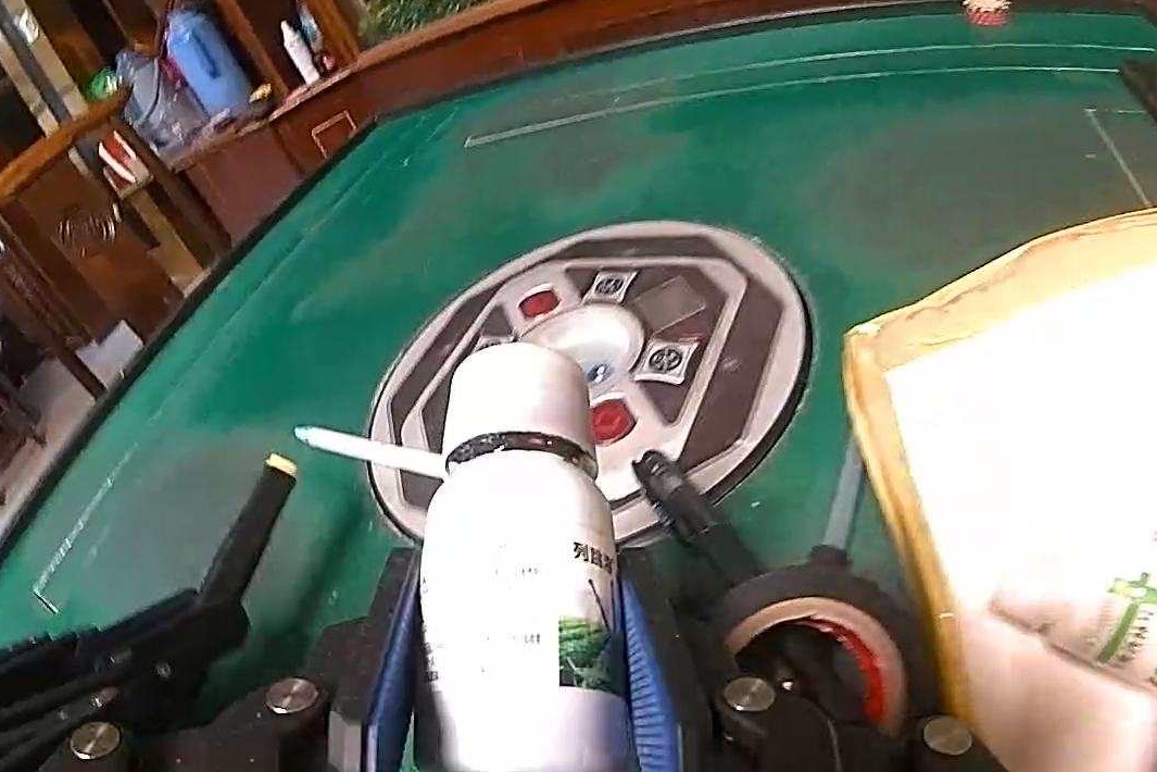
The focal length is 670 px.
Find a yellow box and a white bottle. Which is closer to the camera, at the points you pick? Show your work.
Yellow box: at (1068, 421), depth ≈ 14.3 cm
White bottle: at (519, 584), depth ≈ 9.8 cm
Compare the depths: 9.8 < 14.3
Answer: white bottle
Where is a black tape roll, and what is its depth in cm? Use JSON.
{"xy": [828, 620], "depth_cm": 12.8}
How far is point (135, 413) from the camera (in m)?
0.44
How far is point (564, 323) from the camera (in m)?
0.30
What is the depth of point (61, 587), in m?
0.32
